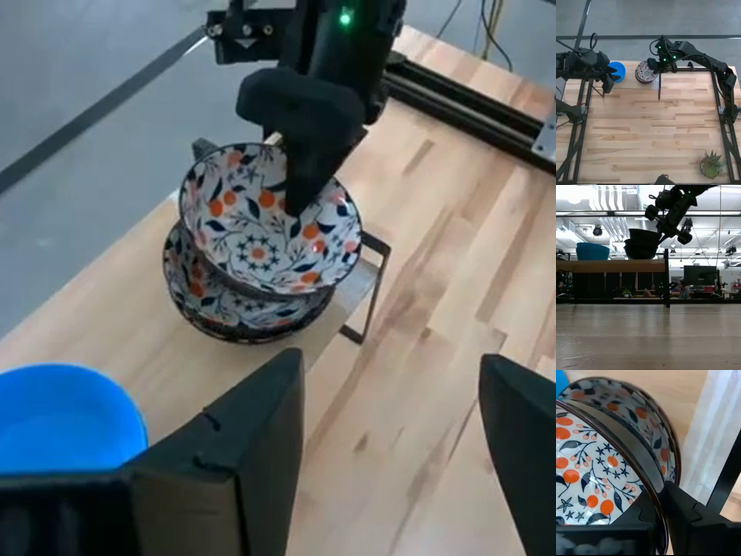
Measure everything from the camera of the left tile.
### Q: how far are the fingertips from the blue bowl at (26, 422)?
about 30.9 centimeters

